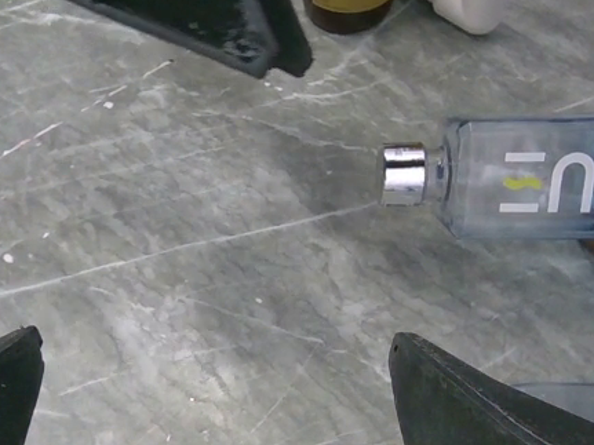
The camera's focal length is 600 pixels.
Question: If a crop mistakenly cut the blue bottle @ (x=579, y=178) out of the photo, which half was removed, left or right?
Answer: right

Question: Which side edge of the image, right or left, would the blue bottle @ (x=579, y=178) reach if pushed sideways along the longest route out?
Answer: left

